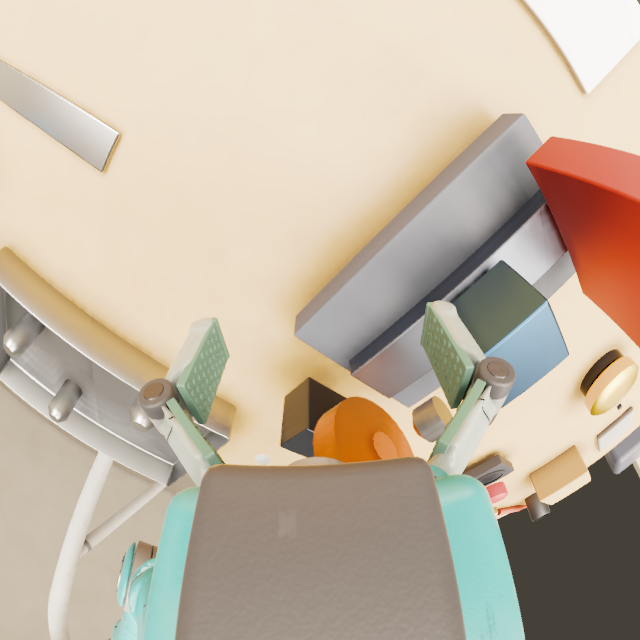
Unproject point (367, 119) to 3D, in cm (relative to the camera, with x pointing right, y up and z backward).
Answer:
(3.4, 14.2, -17.1)

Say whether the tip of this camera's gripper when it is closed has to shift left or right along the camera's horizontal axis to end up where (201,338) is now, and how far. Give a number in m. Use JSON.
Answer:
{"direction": "left", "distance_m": 0.052}

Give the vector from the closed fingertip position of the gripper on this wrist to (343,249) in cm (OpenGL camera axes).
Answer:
(1.8, 6.1, -9.4)

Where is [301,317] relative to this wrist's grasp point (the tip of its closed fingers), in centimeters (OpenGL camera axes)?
(-1.6, 0.7, -9.8)

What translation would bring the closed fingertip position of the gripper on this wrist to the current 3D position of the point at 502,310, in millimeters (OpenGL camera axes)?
(96, 10, 2)

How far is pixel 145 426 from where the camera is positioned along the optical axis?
26.5 cm

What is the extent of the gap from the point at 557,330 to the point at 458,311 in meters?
0.06

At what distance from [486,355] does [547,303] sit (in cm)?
4.2

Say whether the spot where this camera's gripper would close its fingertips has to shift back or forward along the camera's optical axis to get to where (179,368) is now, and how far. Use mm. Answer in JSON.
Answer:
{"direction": "back", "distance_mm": 35}

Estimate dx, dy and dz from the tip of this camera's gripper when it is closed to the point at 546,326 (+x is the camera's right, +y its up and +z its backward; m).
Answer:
(0.117, 0.001, 0.015)

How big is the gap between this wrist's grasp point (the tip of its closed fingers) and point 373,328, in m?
0.10

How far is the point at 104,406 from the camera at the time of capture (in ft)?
1.17

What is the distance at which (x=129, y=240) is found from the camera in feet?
0.71

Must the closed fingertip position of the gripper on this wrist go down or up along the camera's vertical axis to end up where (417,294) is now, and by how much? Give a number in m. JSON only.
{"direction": "up", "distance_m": 0.023}

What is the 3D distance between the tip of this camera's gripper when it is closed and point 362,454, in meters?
0.09

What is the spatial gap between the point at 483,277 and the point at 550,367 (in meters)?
0.07

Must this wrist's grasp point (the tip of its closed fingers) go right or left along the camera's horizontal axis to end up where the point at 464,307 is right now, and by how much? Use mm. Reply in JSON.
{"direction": "right", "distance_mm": 85}

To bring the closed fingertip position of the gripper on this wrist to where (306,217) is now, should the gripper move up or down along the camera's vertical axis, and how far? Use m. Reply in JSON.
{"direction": "up", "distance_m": 0.083}

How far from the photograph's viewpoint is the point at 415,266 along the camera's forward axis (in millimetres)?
193

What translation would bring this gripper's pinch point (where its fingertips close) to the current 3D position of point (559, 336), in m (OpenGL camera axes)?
(0.133, -0.005, 0.011)
